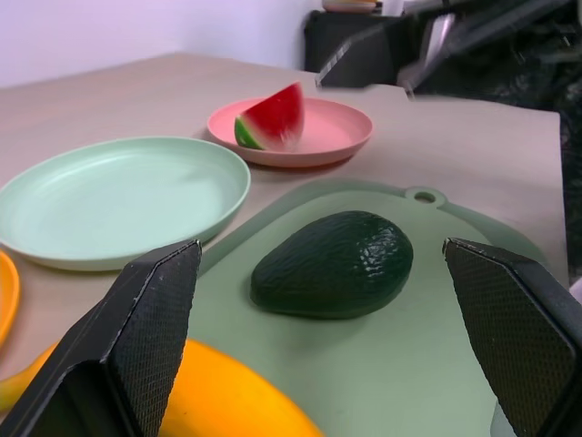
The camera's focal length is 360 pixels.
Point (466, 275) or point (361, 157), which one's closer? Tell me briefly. point (466, 275)
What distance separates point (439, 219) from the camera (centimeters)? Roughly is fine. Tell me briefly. Approximately 28 centimeters.
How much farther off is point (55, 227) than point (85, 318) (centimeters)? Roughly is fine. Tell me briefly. Depth difference is 20 centimeters.
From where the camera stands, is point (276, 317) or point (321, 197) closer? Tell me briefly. point (276, 317)
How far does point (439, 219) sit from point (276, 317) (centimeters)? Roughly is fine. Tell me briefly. Looks like 16 centimeters.
